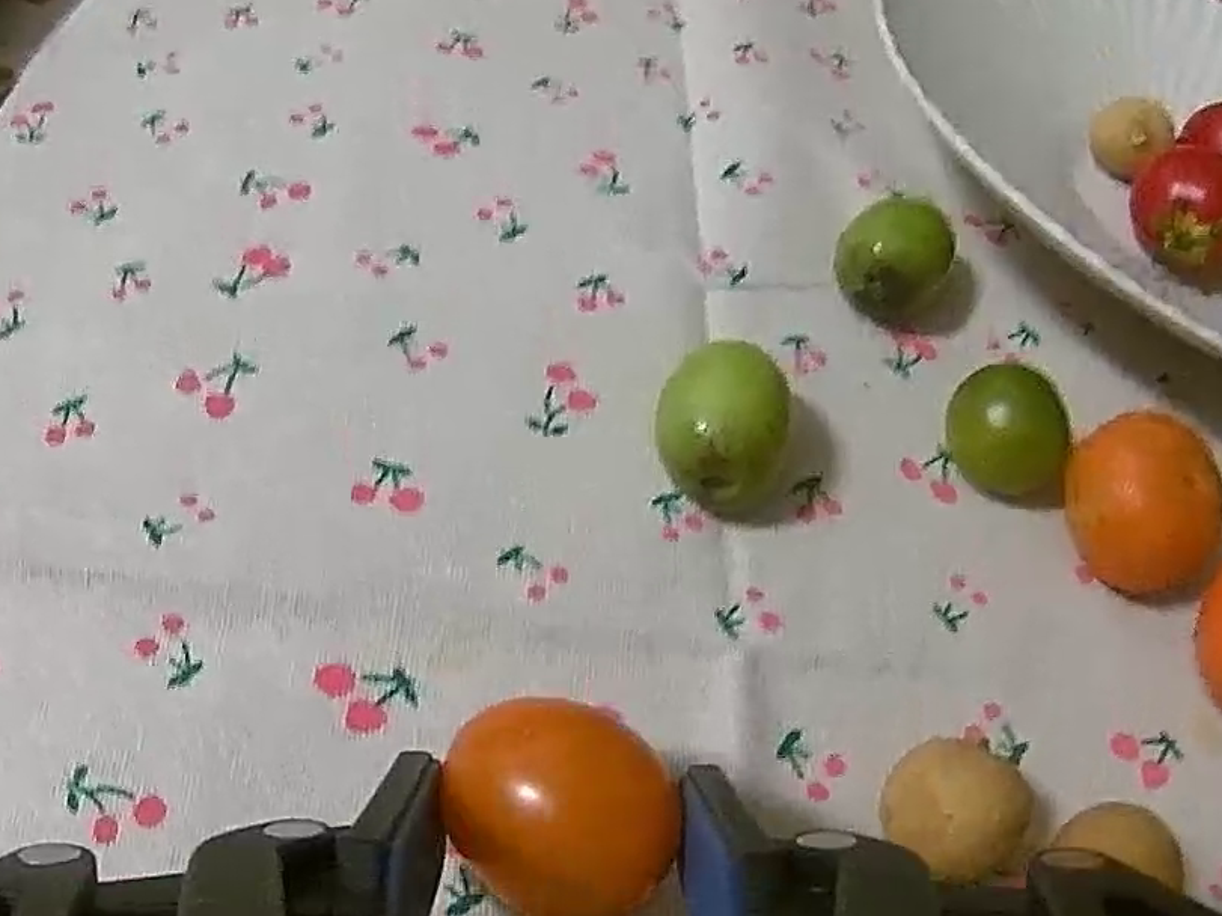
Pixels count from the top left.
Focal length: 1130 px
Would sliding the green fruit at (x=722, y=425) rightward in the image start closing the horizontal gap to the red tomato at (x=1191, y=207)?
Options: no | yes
yes
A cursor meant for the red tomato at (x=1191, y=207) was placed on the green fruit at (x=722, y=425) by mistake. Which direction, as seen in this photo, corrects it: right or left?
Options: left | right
right
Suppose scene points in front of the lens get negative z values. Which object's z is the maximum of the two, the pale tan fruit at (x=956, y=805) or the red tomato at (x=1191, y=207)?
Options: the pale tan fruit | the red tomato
the pale tan fruit
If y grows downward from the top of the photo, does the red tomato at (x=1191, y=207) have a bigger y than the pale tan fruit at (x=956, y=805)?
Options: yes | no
no
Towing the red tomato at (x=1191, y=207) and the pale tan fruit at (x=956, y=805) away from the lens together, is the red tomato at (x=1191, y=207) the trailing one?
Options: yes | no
no
